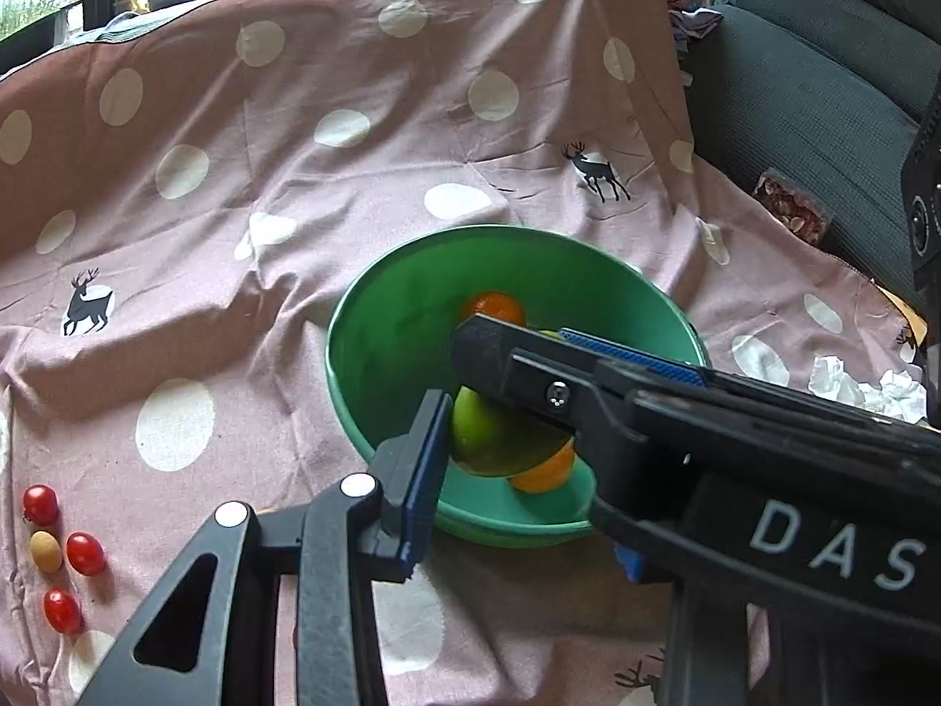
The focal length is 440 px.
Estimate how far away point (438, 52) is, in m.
0.516
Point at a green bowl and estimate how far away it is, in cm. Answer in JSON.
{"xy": [392, 324], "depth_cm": 27.5}
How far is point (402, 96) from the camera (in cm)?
49.9
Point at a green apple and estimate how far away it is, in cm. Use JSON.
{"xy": [495, 440], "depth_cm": 10.5}
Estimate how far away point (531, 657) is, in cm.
15.4
